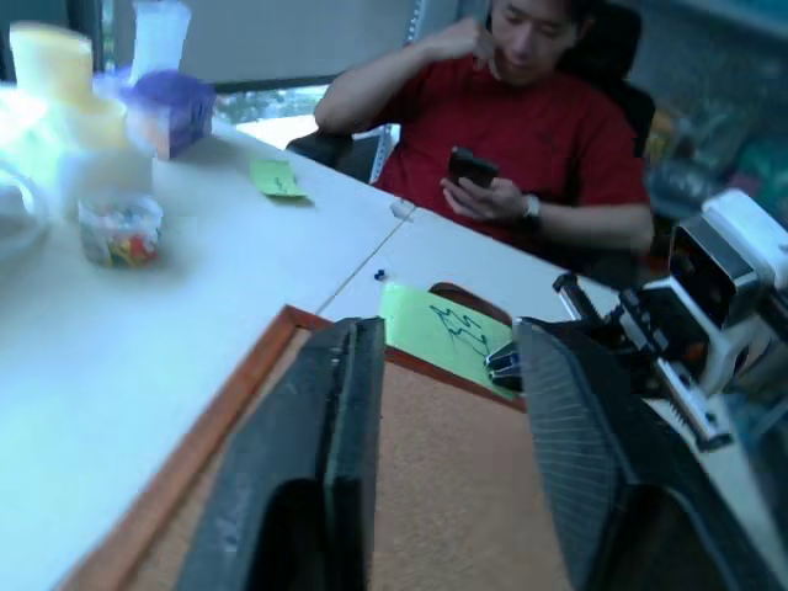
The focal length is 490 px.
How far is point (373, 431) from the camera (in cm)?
6.8
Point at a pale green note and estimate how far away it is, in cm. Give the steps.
Position in the image: (272, 175)
Edge pixels: (251, 179), (294, 179)
Apparent size = 294 − 251 = 43 px
Actual size ≈ 5.5 cm
Depth = focal length × actual size / apparent size = 490 × 5.5 / 43 = 62.7 cm
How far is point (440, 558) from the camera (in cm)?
25.1
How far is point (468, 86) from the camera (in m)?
0.89
